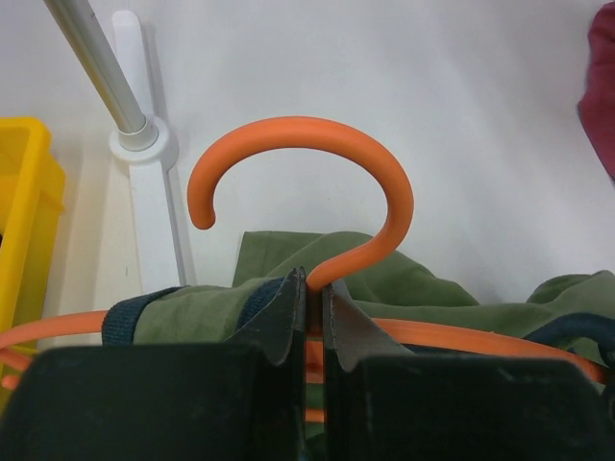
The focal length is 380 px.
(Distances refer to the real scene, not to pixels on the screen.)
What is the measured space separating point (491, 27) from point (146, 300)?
0.519 meters

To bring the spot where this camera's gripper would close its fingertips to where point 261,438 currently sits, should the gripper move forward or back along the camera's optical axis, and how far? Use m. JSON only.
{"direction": "back", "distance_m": 0.104}

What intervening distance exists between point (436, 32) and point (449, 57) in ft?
0.147

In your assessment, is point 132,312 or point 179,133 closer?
point 132,312

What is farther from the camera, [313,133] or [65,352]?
[313,133]

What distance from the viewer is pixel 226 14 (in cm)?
46.3

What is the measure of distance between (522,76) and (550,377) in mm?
499

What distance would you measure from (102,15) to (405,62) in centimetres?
37.4

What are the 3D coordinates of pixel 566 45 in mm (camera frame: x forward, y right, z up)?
(459, 314, 230)

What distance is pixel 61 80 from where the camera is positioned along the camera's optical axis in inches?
16.16

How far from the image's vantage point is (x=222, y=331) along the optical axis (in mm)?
133

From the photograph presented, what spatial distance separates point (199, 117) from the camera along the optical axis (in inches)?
15.50

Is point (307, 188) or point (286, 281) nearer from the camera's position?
point (286, 281)

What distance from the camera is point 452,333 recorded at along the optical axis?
144mm

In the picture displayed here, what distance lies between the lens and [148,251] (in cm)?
30.8

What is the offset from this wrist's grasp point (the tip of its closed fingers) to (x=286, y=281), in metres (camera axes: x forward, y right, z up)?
(-0.020, -0.010, 0.002)

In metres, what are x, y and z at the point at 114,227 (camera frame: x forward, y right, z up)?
(0.337, -0.179, 0.004)

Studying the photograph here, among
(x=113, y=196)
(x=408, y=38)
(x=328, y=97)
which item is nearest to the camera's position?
(x=113, y=196)

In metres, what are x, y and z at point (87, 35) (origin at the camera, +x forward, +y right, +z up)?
(0.245, -0.148, 0.129)

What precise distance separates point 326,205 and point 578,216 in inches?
9.56

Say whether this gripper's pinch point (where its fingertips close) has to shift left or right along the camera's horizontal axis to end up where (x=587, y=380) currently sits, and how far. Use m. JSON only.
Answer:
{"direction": "right", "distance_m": 0.024}

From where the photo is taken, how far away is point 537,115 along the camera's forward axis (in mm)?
409

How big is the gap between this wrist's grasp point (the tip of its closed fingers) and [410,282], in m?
0.160

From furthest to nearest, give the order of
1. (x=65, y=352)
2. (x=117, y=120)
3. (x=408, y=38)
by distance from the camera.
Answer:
(x=408, y=38) > (x=117, y=120) > (x=65, y=352)

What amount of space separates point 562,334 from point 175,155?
34.0 cm

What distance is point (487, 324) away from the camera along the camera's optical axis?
9.17 inches

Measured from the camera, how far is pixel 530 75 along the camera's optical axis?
0.435 meters
